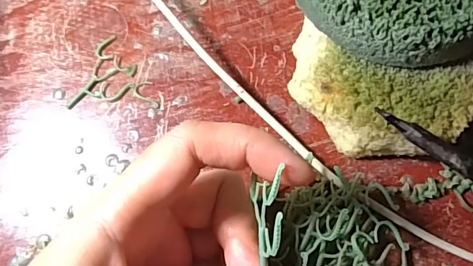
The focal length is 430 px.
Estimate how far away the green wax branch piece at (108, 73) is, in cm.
23.7
